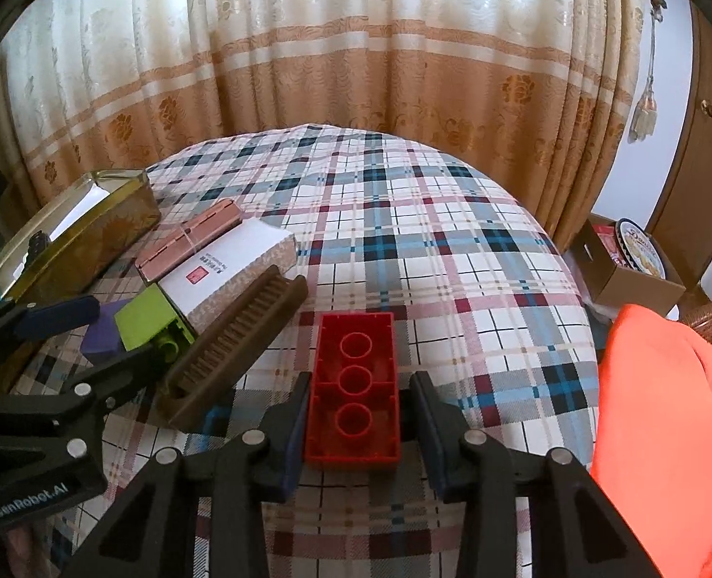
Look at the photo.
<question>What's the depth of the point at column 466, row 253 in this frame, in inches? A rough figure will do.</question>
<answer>About 7 in.</answer>
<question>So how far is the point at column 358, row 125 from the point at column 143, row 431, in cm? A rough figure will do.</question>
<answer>About 55 cm.</answer>
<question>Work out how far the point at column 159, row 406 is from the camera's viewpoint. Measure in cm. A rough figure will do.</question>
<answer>About 10 cm.</answer>
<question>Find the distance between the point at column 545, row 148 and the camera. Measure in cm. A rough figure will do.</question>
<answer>About 50 cm.</answer>
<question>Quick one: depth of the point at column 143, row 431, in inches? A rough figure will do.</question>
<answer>About 4 in.</answer>
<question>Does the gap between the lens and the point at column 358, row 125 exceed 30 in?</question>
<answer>No.</answer>
